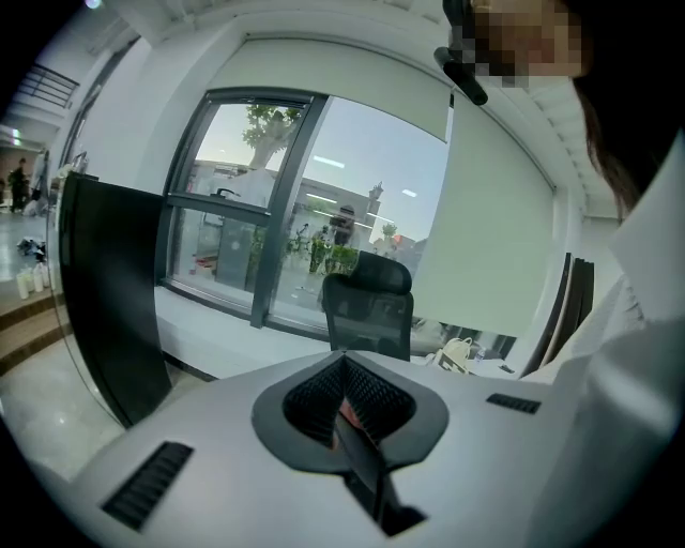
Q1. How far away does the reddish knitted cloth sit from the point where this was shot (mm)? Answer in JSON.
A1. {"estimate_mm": null}

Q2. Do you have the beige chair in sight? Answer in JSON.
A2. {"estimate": false}

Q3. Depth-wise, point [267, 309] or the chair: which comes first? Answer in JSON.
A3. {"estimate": "chair"}

